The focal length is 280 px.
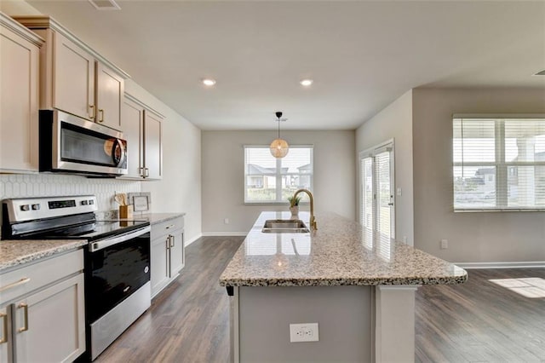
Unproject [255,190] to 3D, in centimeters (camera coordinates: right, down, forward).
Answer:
(-42, 22, 674)

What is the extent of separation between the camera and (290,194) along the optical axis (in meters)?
6.78

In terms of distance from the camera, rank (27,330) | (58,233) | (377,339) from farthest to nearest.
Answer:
(58,233) → (27,330) → (377,339)

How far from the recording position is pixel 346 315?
1181 millimetres

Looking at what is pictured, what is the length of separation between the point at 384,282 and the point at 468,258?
3.80 metres

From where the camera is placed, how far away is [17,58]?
1639mm

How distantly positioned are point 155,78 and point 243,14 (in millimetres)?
1799

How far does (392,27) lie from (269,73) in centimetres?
142

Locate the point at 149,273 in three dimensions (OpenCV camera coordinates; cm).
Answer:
(-121, 91, 273)

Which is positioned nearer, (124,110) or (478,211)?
(124,110)

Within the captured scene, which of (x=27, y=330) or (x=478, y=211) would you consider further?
(x=478, y=211)

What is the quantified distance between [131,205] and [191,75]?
174 cm

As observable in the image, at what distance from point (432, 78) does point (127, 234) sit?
3872mm

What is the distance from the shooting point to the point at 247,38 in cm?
251

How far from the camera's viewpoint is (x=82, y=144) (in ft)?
6.76

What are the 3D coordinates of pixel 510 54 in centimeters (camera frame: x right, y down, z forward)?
(250, -134, 292)

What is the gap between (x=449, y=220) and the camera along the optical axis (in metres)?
3.91

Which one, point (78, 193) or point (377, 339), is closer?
point (377, 339)

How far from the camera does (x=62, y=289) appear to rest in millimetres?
1641

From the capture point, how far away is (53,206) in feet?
7.07

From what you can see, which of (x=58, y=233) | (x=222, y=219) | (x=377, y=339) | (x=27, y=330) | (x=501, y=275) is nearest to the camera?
(x=377, y=339)

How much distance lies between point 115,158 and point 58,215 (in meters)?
0.63

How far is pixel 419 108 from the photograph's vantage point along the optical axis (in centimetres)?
394
